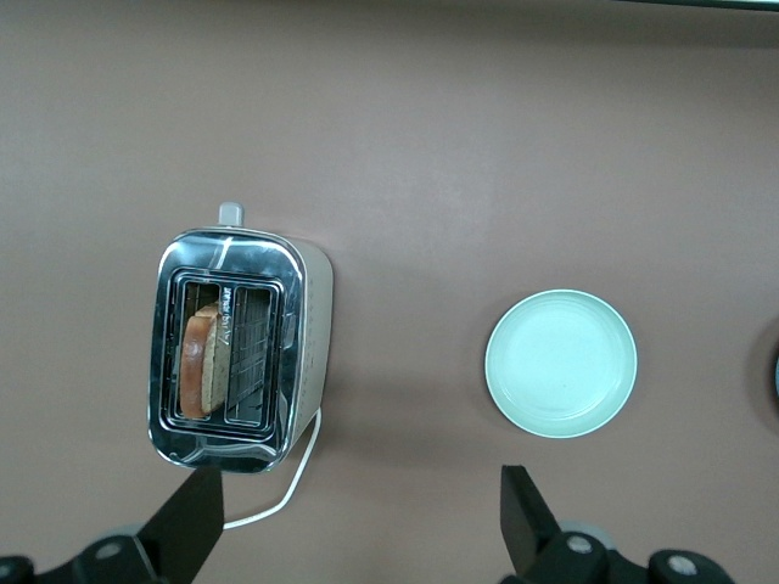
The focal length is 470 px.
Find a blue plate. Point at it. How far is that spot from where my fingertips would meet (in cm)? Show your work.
Where the fingertips would meet: at (363, 475), depth ≈ 16.4 cm
Blue plate: at (561, 364), depth ≈ 63.5 cm
Forward = object depth - fingertip depth = 63.5 - 16.4 = 47.1 cm
Right of the fingertips ≈ 23.7 cm
Down from the fingertips ≈ 2.8 cm
Total distance = sqrt(forward^2 + right^2 + down^2) = sqrt(47.1^2 + 23.7^2 + 2.8^2) = 52.8 cm
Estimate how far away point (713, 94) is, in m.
0.612
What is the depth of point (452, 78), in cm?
62.5
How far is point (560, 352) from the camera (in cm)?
63.4
